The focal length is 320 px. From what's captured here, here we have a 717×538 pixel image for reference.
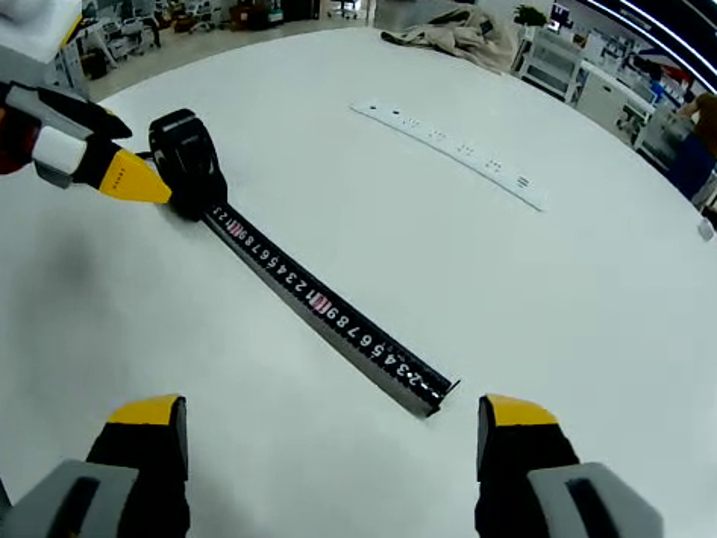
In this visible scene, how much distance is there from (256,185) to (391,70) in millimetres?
441

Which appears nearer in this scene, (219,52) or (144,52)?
(219,52)

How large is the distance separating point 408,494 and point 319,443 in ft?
0.210

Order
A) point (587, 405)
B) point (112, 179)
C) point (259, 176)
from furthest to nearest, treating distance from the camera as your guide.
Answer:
1. point (259, 176)
2. point (587, 405)
3. point (112, 179)

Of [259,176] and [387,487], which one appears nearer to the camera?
[387,487]

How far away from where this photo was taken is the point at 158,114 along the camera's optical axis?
0.383 m

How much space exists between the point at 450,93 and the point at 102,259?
0.594 metres

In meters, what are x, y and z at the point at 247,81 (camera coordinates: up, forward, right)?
(0.327, 0.466, -0.189)

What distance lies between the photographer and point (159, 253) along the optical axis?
0.235 meters

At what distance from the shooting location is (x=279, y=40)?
2.167 ft

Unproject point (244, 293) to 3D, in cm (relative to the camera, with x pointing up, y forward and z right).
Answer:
(-1.8, 22.5, -8.3)

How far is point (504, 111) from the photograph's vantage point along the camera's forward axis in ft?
1.662

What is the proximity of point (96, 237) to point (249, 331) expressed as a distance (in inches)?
7.68

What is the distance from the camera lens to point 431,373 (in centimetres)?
18.9

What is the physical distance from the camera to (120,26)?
247.3cm

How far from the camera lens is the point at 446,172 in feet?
1.137

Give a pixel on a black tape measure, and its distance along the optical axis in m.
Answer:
[190,156], 0.221 m

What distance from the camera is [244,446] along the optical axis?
0.162 m
